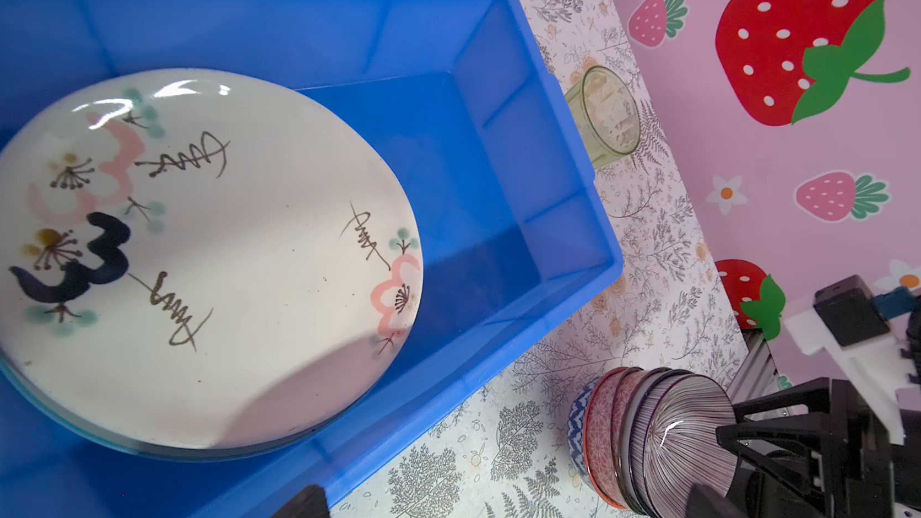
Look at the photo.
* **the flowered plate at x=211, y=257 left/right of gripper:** left
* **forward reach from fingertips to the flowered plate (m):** 0.138
